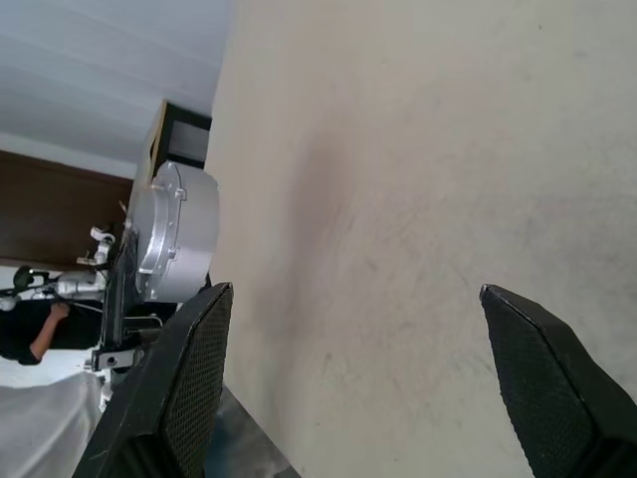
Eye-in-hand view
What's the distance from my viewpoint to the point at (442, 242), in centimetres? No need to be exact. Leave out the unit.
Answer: 19
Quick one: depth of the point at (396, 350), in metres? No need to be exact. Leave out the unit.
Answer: 0.21
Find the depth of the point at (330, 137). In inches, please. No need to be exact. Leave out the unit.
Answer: 12
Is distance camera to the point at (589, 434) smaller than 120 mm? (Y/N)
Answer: Y.
